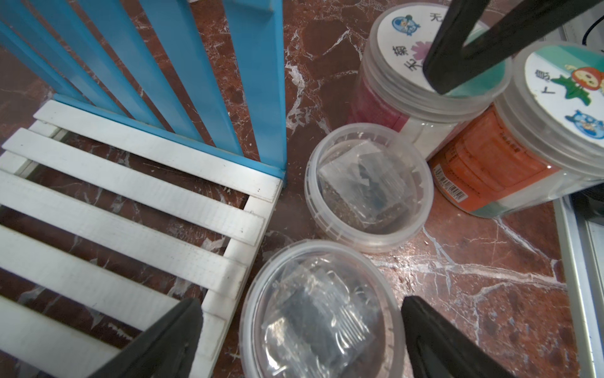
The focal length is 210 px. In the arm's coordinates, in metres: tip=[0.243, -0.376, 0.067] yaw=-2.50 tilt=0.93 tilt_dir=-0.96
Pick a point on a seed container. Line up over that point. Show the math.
Seed container: at (322, 313)
Where the gripper would land: (300, 308)
Error right in the picture ≈ 0.010 m
Error up in the picture ≈ -0.002 m
Picture right, in the arm's axes = (cos(yaw), sin(yaw)) = (cos(-2.50), sin(-2.50)) = (-0.801, -0.598)
Picture up, in the arm's axes = (-sin(yaw), cos(yaw)) = (0.598, -0.801)
Move = error right × picture right + error up × picture up = 0.010 × (-0.801, -0.598) + (-0.002) × (0.598, -0.801) = (-0.009, -0.004) m
Goal = tip + move = (0.243, -0.376) + (-0.009, -0.004) = (0.234, -0.380) m
Length of the move = √((-0.009)² + (-0.004)²) = 0.010 m
Lined up before moving (within 0.02 m)? 0.010 < 0.02, so yes
